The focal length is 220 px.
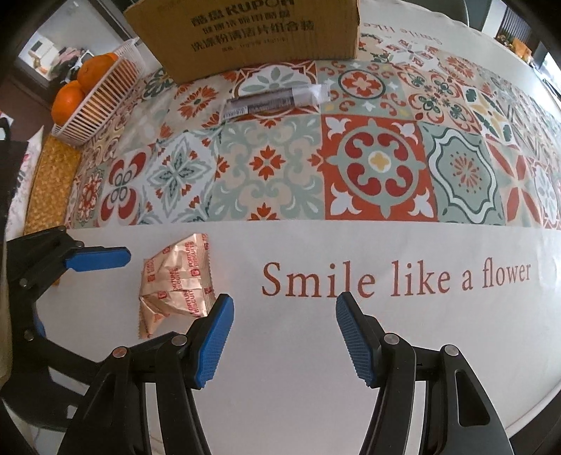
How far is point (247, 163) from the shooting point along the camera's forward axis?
0.177 m

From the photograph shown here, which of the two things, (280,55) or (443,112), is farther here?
(280,55)

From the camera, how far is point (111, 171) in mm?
221

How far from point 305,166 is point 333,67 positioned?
0.141 m

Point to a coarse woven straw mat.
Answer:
(51, 185)

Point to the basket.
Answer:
(101, 101)

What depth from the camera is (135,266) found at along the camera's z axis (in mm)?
179

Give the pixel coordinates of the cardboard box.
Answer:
(245, 30)

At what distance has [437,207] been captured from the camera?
0.140m

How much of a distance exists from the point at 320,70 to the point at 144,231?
0.823 ft

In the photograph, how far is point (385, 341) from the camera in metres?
0.068

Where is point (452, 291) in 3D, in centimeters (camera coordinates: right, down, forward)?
(13.3, 4.7, 12.4)

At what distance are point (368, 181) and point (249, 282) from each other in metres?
0.118

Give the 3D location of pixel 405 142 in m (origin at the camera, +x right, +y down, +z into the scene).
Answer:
(0.108, -0.076, 0.156)

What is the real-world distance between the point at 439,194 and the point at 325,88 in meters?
0.138

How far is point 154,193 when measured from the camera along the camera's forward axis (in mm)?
192

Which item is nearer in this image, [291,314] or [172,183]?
[291,314]

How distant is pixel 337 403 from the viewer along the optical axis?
0.397 ft

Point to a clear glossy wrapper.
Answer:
[274, 99]

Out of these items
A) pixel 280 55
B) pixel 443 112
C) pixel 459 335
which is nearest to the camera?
pixel 459 335

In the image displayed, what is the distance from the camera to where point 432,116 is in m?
0.156
